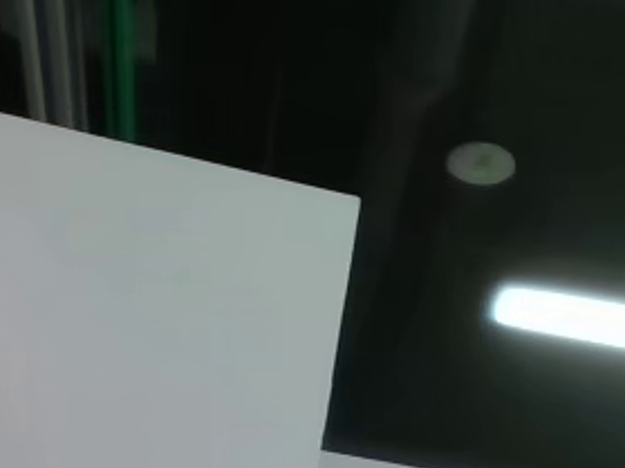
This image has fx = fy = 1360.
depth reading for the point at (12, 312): 0.95 meters.
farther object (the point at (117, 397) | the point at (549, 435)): The point at (549, 435).
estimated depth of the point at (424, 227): 4.55 meters.
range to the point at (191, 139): 4.00 meters.
